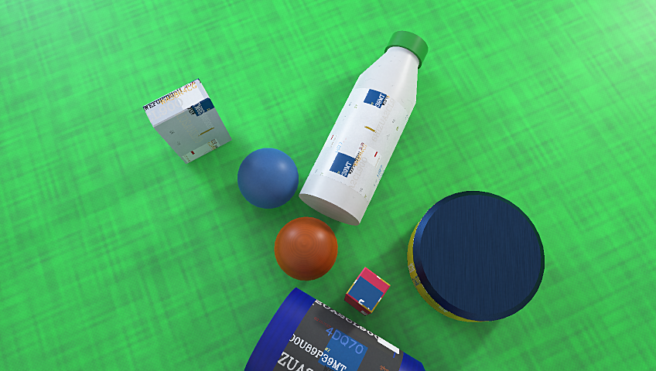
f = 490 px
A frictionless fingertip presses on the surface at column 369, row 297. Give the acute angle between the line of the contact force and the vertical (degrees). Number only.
0
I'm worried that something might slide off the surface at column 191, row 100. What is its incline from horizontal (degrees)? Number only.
1
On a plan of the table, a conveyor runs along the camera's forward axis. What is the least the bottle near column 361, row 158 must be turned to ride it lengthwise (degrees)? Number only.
28
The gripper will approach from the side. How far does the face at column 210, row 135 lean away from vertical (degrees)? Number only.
0
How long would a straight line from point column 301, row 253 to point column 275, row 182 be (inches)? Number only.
2.0
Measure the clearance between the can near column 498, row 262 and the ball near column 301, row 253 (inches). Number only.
1.9
